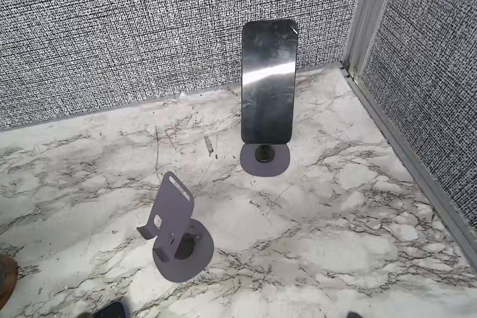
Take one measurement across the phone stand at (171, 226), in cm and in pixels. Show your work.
Real span ≈ 11.5 cm
Edges: (156, 196), (196, 274)
Span in the image = √((196 − 156)² + (274 − 196)²) = 88 px
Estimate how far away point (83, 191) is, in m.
0.45
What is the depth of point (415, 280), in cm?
30.0
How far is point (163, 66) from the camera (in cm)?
51.1
